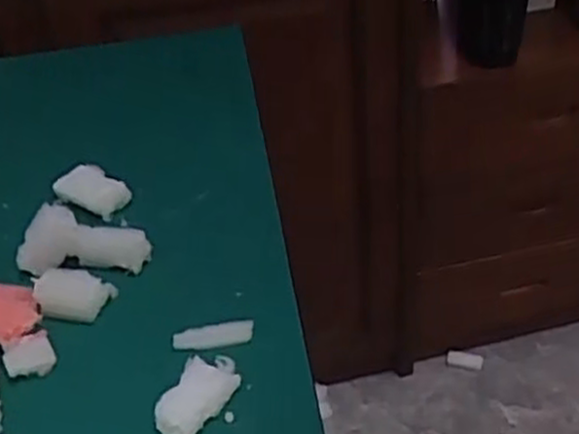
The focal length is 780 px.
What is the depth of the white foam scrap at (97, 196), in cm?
61.1
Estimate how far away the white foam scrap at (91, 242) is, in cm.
54.4
